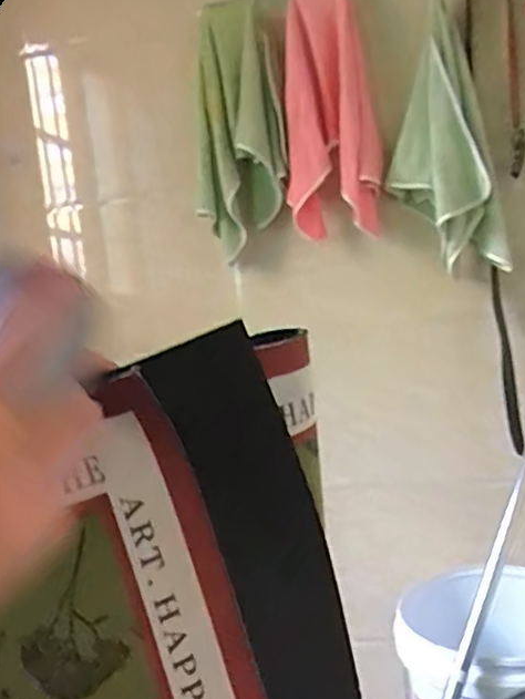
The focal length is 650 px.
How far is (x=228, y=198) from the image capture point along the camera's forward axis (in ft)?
3.736

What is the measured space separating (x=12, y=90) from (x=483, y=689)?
56.47 inches

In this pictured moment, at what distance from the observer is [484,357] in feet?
3.603

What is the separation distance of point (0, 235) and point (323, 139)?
0.685 metres

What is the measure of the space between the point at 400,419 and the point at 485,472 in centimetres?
17.6

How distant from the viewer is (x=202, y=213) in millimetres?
1148

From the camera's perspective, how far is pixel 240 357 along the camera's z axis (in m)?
0.375

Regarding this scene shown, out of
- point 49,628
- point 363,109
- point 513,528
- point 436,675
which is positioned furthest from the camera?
point 513,528

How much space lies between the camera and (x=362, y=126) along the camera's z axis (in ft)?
3.406

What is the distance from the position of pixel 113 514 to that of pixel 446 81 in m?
0.920

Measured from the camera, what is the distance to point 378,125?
1.034 meters

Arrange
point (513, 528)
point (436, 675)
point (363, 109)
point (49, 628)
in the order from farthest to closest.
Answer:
point (513, 528), point (363, 109), point (436, 675), point (49, 628)

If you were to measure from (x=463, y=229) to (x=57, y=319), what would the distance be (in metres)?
0.881

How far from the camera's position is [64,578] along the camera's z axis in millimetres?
326

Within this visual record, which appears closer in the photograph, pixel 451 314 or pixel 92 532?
pixel 92 532

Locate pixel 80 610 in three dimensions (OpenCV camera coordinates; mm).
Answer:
(-92, 132, 327)

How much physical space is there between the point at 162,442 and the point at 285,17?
917 mm

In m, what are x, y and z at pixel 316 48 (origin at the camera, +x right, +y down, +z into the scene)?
(0.087, -0.485, 1.056)

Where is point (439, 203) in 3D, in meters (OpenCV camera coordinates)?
(0.281, -0.232, 1.028)

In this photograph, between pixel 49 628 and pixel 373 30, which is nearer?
pixel 49 628

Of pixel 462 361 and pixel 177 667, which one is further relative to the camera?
pixel 462 361

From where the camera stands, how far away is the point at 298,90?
42.41 inches

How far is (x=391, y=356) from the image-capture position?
1162 mm
